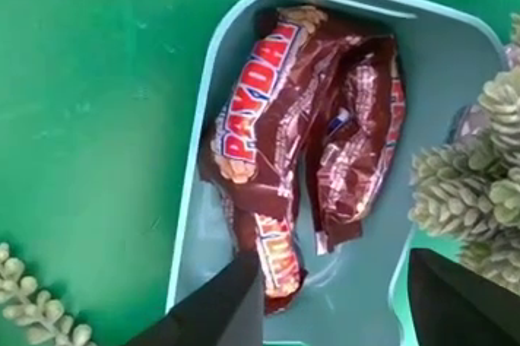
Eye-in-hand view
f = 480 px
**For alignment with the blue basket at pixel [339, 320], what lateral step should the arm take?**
right 14 mm

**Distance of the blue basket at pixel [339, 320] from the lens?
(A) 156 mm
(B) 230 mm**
(B)

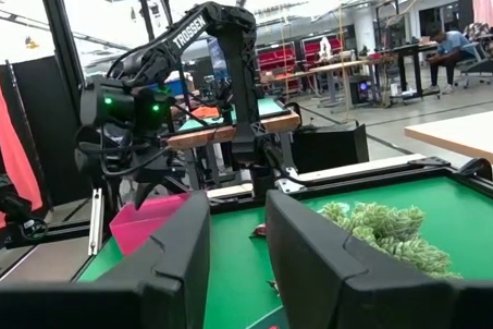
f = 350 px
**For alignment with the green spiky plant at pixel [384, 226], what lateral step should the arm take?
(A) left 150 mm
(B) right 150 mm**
(B)

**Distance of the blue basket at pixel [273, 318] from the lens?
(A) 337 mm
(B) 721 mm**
(A)

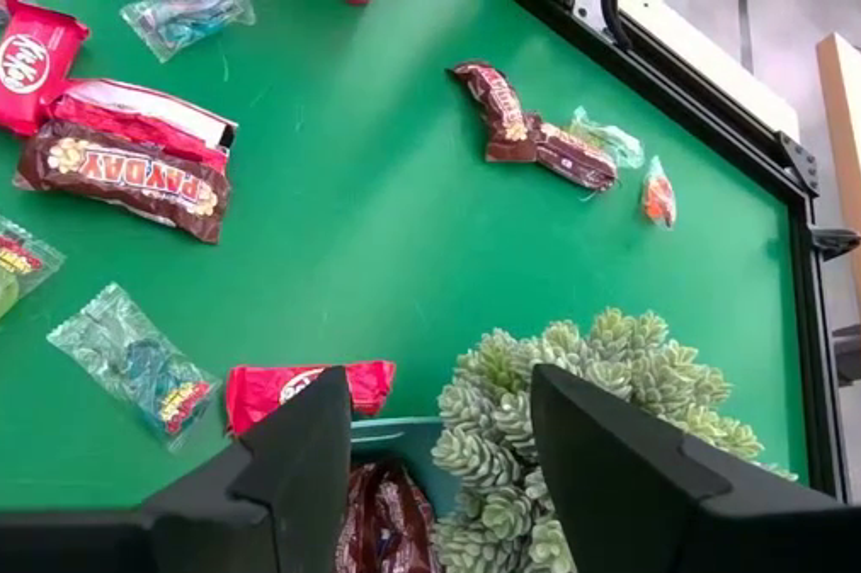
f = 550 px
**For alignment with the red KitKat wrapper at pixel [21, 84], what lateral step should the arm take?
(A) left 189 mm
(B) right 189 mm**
(A)

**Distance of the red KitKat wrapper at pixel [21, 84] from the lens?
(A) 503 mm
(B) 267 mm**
(B)

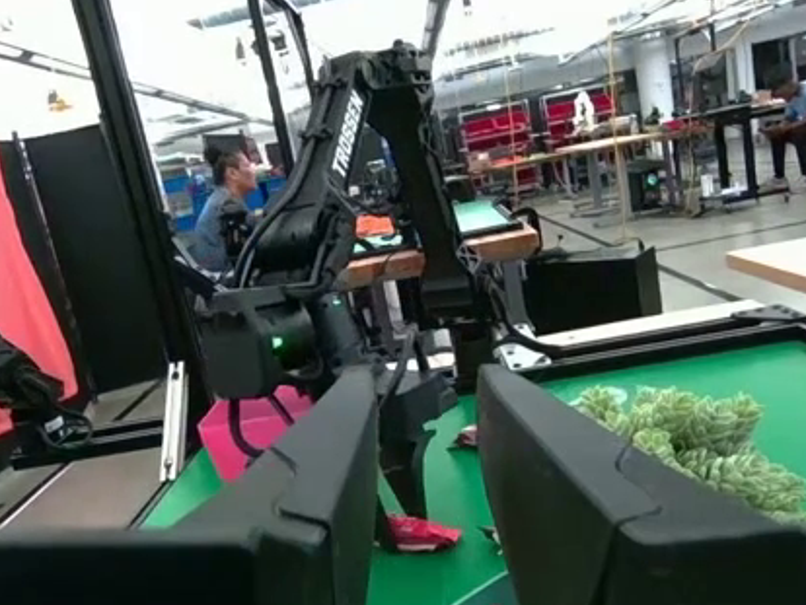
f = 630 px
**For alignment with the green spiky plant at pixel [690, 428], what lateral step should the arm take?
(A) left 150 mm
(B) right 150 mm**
(B)

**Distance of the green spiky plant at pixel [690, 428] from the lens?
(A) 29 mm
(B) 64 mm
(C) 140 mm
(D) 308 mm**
(D)

